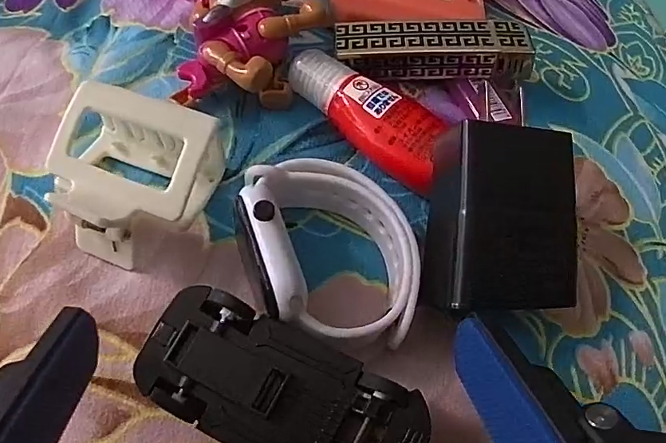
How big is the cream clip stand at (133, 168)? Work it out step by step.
Real size ≈ 5.5 cm
Opposite edges: (100, 258), (159, 99)
Apparent size = √((159 - 100)² + (258 - 99)²) = 170 px
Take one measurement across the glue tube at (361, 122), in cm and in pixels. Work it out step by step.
Real size ≈ 2.3 cm
Opposite edges: (349, 142), (385, 87)
Apparent size = √((385 - 349)² + (142 - 87)²) = 66 px
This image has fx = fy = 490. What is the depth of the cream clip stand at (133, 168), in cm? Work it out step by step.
Depth = focal length × real size / apparent size = 490 × 5.5 / 170 = 15.9 cm
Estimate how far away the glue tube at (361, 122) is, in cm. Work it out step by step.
Depth = focal length × real size / apparent size = 490 × 2.3 / 66 = 17.1 cm
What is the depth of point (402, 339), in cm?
12.4
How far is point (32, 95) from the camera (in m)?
0.190
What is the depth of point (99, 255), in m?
0.152
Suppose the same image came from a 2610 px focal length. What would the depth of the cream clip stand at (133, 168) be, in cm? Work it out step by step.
Depth = focal length × real size / apparent size = 2610 × 5.5 / 170 = 84.4 cm
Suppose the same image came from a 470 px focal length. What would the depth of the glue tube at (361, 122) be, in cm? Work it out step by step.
Depth = focal length × real size / apparent size = 470 × 2.3 / 66 = 16.4 cm
